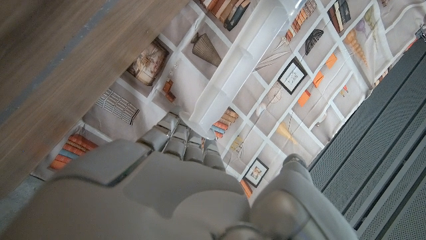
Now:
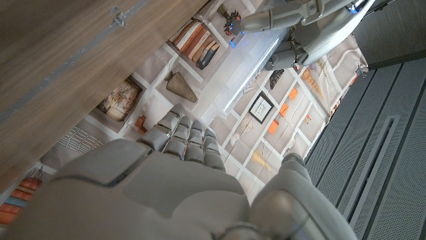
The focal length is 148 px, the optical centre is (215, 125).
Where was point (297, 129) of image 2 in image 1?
[330, 102]
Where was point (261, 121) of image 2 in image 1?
[291, 91]
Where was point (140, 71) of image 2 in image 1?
[167, 32]
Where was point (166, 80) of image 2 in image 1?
[192, 43]
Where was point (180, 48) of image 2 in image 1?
[207, 5]
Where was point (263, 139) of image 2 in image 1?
[291, 110]
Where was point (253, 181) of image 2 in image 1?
[277, 153]
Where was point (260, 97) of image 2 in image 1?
[292, 63]
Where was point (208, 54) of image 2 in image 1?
[237, 12]
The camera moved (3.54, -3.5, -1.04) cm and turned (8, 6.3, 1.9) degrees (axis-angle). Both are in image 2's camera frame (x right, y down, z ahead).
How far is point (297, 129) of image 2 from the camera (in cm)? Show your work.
Same point in image 1: (330, 102)
Lens distortion: small
With the camera's turn undone = (330, 102) rotated by (-8, -6.3, -1.9) degrees = (304, 121)
Parallax in y = 121 - 129 = -8 px, too small to triangulate
Depth ≈ 78.4 cm
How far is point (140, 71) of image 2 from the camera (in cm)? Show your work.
Same point in image 1: (167, 32)
Lens distortion: small, but non-square pixels can throw off triangulation
Depth ≈ 51.2 cm
